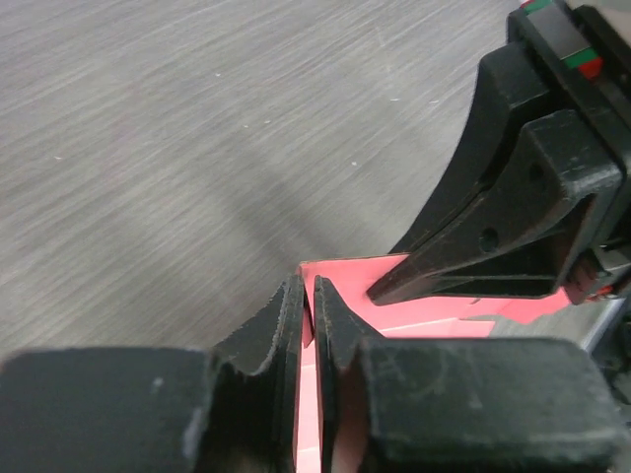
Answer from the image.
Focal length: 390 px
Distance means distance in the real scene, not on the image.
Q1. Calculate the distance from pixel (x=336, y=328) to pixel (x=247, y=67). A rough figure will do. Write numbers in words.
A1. Three hundred forty-one millimetres.

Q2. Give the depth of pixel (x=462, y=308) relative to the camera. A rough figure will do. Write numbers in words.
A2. Two hundred thirty-five millimetres.

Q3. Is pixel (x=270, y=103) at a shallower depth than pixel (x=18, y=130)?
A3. No.

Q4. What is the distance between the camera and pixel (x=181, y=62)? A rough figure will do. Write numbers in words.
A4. Three hundred fifty-two millimetres.

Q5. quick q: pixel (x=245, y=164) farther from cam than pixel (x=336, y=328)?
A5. Yes.

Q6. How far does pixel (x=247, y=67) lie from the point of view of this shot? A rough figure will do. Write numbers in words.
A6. Three hundred sixty-nine millimetres.

